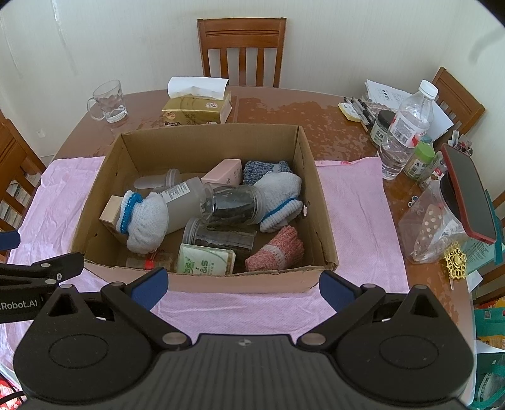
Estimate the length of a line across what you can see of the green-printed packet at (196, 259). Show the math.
True span ≈ 6.4 cm
Endpoints: (177, 257), (233, 265)
Span in pixels = √((233 − 177)² + (265 − 257)²) = 57 px
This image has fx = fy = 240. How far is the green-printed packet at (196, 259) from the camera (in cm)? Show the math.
Depth = focal length × true span ÷ span in pixels = 240 × 6.4 ÷ 57 = 26.9 cm
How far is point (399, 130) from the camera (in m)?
0.32
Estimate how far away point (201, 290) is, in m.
0.28
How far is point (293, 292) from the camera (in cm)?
29.8
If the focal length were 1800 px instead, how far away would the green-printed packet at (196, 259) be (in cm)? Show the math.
Depth = focal length × true span ÷ span in pixels = 1800 × 6.4 ÷ 57 = 202.1 cm
